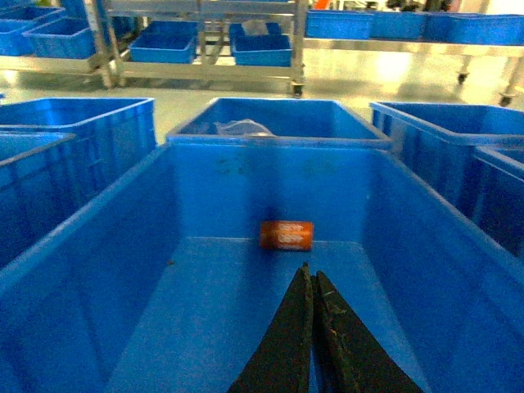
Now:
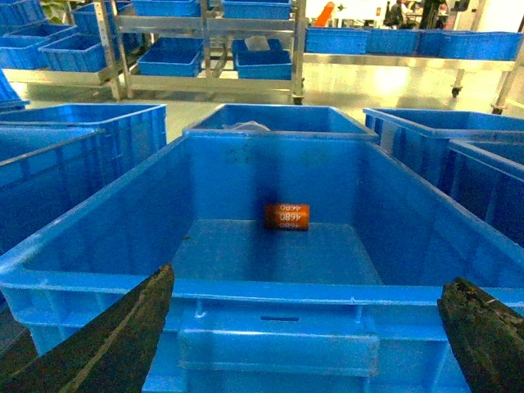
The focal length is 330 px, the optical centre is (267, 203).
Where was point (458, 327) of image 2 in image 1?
on the gripper
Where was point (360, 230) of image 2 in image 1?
[371, 253]
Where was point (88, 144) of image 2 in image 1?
[55, 154]
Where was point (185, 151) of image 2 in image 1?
[168, 163]
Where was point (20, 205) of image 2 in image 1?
out of view
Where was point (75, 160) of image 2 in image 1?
[37, 175]
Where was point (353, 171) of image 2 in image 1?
[363, 184]
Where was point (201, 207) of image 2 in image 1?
[189, 224]
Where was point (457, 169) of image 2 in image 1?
[484, 184]
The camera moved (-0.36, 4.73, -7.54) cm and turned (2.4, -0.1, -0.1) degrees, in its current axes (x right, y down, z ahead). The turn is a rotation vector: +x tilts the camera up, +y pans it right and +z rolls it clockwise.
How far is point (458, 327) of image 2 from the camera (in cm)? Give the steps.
Match in image 1: it moves with the camera, so can't triangulate
Estimated depth ≈ 9.0 cm
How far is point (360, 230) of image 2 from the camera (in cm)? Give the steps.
Match in image 1: (371, 253)
Lens distortion: small
Without the rotation = (371, 253) rotated by (-2.4, 0.1, 0.1) degrees = (372, 267)
Disparity in y = 267 - 230 = 37 px
Pixels from centre = 267 - 203 = 64 px
Depth = (focal length * move down - pixels from centre * move ahead) / disparity = (330 * 4.73 - 64 * (-7.54)) / 37 = (1560.9 - (-482.56)) / 37 = 2043.46 / 37 = 55.2 cm
